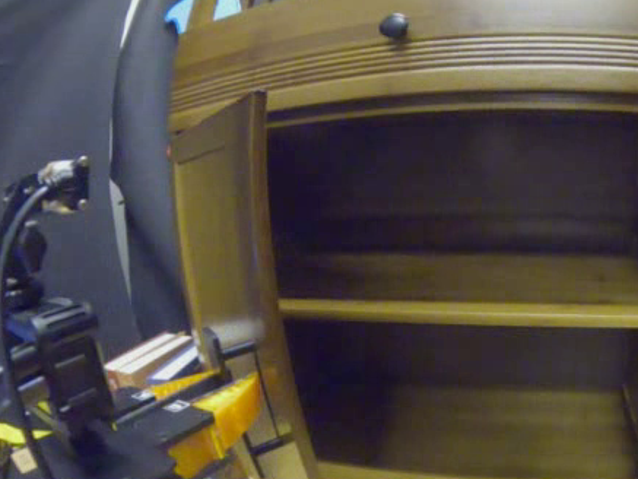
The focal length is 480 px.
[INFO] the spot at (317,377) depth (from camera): 85.2 cm
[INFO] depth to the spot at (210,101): 49.9 cm
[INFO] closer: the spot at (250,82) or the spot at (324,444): the spot at (250,82)
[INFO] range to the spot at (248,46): 47.8 cm
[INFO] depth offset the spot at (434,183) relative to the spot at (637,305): 38.1 cm
